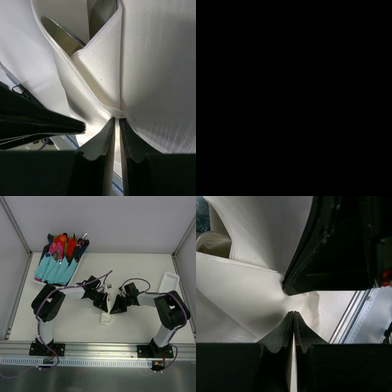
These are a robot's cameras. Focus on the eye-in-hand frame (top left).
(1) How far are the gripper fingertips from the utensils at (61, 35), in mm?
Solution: The straight-line distance between the gripper tips and the utensils at (61, 35) is 83 millimetres.
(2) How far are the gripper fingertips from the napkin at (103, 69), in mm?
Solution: The straight-line distance between the gripper tips and the napkin at (103, 69) is 52 millimetres.
